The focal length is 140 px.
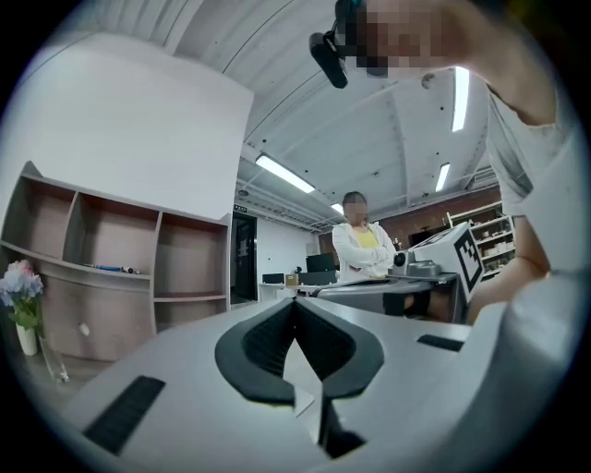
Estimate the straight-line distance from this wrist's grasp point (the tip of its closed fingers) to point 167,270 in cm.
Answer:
58.2

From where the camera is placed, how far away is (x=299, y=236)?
197.21 inches

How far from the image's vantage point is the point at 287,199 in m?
3.429

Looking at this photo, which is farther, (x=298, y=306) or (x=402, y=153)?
(x=402, y=153)

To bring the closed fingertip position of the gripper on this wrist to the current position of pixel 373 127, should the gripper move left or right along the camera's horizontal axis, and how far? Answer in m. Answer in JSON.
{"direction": "right", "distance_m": 1.132}

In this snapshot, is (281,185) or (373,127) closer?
(373,127)

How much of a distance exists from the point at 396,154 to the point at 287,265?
156.09 inches

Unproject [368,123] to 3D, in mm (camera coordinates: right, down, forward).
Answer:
(1043, -1583, 1519)

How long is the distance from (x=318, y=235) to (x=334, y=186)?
2568 mm

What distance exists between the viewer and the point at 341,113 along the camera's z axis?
4.278 ft

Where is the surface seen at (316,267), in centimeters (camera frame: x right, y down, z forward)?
(42.0, 64.2, 269.7)

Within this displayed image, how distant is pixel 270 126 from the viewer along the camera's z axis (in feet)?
5.139

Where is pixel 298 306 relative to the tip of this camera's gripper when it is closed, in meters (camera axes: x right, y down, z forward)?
(-0.005, 0.000, -0.012)

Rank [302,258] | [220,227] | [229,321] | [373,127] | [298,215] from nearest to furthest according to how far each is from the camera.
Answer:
[229,321] < [220,227] < [373,127] < [298,215] < [302,258]

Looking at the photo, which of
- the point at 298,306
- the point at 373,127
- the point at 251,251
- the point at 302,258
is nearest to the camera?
the point at 298,306

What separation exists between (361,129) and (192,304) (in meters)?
2.576

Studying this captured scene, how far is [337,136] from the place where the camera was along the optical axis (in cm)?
177.5

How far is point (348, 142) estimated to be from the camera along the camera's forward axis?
1885 mm

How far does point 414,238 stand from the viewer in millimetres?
3386

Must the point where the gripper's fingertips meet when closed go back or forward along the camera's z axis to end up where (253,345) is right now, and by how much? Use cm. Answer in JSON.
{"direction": "back", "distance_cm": 4.8}

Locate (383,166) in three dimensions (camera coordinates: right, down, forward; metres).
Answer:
(1.811, -1.400, 2.402)

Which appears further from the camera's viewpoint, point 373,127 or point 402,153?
point 402,153

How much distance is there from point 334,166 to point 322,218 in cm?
220.0

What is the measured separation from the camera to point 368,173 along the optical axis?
261.1 cm

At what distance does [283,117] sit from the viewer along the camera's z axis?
146.4 cm

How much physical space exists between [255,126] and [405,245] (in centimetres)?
471.6

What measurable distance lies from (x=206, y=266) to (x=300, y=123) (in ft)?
6.475
